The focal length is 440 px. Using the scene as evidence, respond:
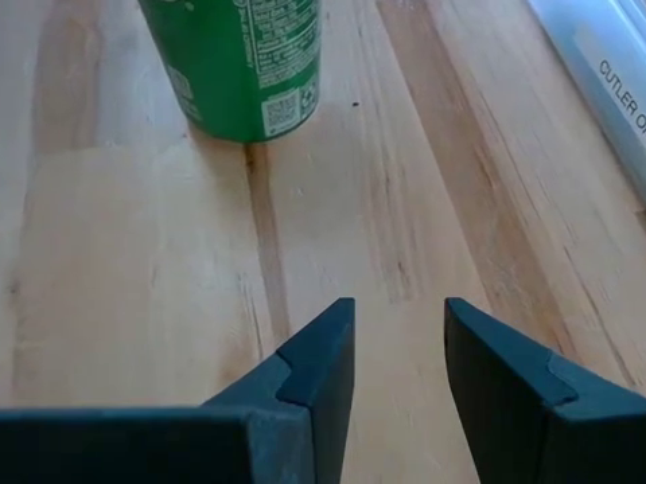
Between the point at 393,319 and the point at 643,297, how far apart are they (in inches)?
4.32

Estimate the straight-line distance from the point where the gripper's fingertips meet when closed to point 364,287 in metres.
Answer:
0.068

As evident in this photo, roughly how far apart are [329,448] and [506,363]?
3.2 cm

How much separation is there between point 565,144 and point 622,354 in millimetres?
105

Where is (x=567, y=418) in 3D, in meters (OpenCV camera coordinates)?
(0.031, 0.023, 0.053)

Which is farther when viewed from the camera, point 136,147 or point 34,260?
point 136,147

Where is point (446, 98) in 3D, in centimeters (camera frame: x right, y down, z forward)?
(6.4, -7.4, 21.9)

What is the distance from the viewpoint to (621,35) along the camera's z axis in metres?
0.179

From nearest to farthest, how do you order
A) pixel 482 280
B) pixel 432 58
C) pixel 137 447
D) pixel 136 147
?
pixel 137 447, pixel 482 280, pixel 136 147, pixel 432 58

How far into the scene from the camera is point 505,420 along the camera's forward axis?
2.73 inches

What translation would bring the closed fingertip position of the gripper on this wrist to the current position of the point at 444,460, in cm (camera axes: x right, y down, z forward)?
(2.2, 5.8, 4.0)

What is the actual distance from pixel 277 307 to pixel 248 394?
0.110m

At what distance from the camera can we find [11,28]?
232 millimetres

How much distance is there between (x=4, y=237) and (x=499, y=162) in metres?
0.215

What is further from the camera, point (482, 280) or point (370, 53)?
point (370, 53)

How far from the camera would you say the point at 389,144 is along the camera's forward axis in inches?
8.12

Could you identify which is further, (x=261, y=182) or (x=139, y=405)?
(x=261, y=182)

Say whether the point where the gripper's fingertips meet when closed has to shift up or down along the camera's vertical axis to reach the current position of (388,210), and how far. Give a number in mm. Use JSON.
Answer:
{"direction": "up", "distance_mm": 33}

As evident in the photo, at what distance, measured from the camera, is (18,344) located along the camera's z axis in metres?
0.164

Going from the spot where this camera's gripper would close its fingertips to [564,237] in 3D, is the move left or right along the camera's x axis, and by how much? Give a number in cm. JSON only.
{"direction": "right", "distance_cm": 8.8}

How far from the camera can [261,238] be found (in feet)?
0.603

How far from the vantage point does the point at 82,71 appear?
0.726 feet

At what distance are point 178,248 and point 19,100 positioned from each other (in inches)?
4.35

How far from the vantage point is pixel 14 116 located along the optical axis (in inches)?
8.21

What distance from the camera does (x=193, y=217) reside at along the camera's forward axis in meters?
0.187

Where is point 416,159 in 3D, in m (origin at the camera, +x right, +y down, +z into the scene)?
(0.044, -0.039, 0.203)

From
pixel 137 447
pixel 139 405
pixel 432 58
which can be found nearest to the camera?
pixel 137 447
